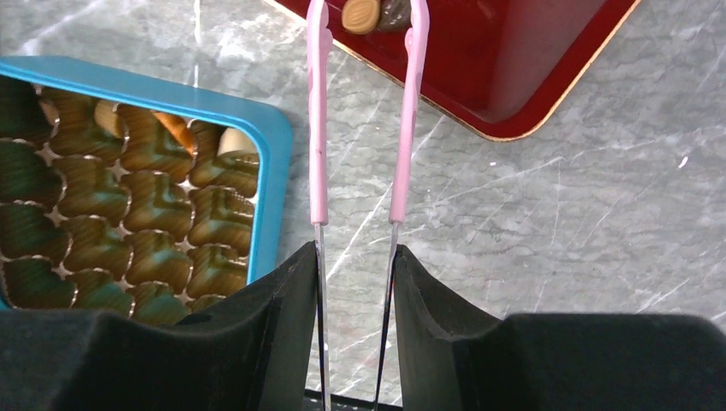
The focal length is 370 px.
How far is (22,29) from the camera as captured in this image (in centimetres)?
24.3

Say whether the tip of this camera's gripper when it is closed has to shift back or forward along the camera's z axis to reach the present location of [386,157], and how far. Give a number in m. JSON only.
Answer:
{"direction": "forward", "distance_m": 0.114}

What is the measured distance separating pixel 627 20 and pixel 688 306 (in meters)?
0.232

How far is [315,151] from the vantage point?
13.7cm

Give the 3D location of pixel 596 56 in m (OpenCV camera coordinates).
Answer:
(0.130, -0.085, 0.211)

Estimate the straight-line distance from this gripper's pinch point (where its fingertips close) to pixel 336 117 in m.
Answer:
0.131

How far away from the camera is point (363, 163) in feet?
0.871

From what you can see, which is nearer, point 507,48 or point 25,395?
point 25,395

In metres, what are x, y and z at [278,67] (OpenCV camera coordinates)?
(-0.060, -0.090, 0.243)

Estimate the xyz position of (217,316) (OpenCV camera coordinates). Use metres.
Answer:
(-0.031, 0.023, 0.075)

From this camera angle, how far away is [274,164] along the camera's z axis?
0.737ft

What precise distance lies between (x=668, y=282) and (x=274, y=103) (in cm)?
33.0

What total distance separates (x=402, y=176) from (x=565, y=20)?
0.169 meters

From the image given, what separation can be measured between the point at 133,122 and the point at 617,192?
32.7cm

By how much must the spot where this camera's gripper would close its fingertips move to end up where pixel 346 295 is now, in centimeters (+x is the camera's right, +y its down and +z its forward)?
(-1.4, 5.8, 16.1)

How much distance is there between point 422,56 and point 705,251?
285 millimetres

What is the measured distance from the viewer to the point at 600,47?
0.209 metres

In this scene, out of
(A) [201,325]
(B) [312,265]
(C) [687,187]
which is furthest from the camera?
(C) [687,187]

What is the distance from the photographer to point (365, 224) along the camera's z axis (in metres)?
0.284

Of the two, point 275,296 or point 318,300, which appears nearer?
point 275,296

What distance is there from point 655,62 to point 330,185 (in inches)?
8.88

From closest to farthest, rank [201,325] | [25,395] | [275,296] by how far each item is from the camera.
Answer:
[25,395]
[201,325]
[275,296]

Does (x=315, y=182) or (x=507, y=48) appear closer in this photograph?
(x=315, y=182)

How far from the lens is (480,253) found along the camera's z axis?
288mm

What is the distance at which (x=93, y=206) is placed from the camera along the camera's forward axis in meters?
0.256

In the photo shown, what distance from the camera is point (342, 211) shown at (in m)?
0.281

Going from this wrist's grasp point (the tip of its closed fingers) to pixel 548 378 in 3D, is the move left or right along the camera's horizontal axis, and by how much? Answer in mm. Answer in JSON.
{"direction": "right", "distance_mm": 20}
